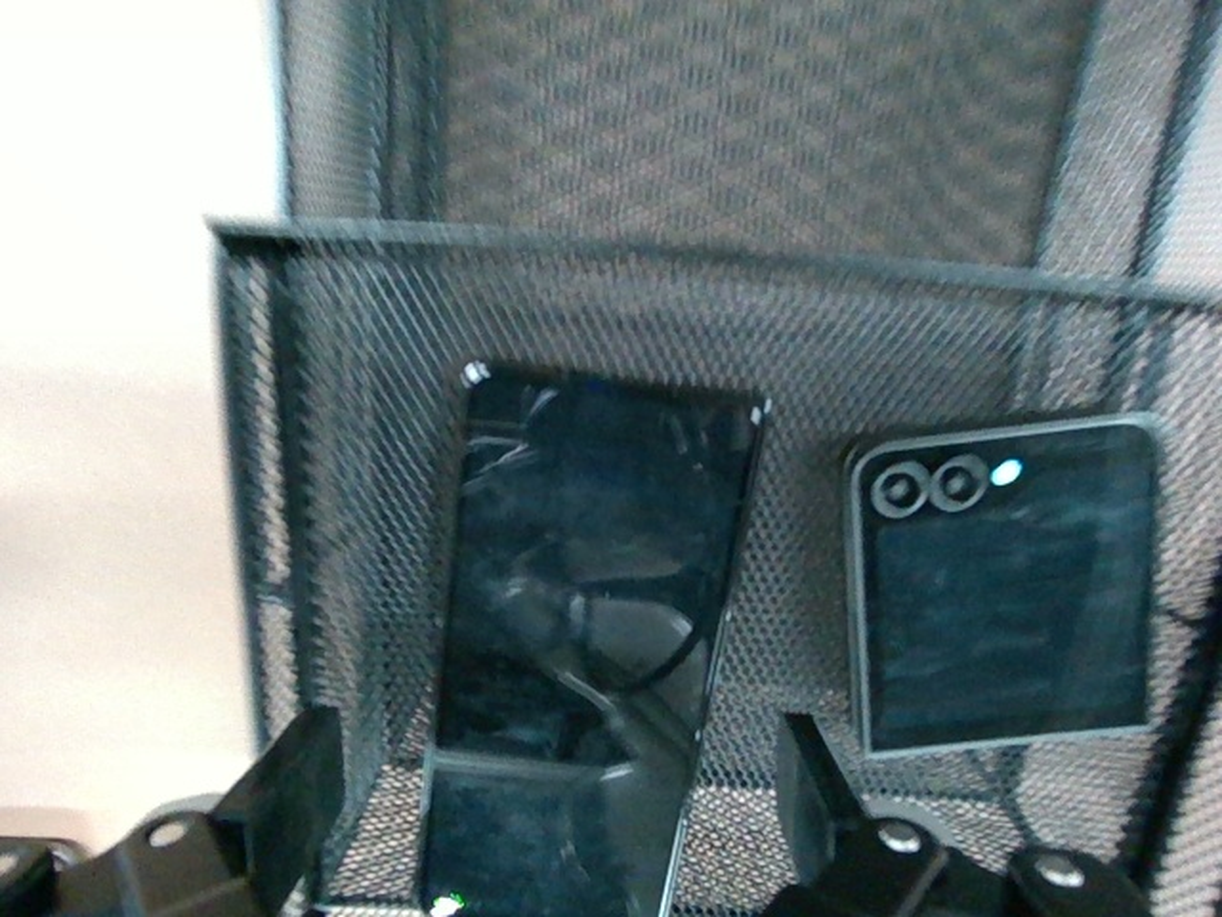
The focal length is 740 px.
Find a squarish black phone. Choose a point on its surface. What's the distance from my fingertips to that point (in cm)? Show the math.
Where the fingertips would meet: at (567, 730), depth ≈ 16.4 cm
Squarish black phone: at (1011, 583), depth ≈ 17.6 cm
Forward = object depth - fingertip depth = 17.6 - 16.4 = 1.2 cm
Right of the fingertips ≈ 10.5 cm
Down from the fingertips ≈ -3.1 cm
Straight-line distance = sqrt(forward^2 + right^2 + down^2) = sqrt(1.2^2 + 10.5^2 + (-3.1)^2) = 11.0 cm
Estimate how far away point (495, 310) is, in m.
0.168
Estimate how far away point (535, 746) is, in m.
0.192
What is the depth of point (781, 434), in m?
0.178
